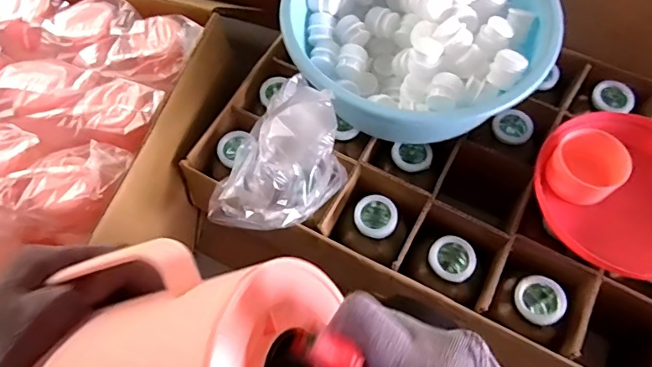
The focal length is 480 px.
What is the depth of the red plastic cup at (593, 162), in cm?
66.6
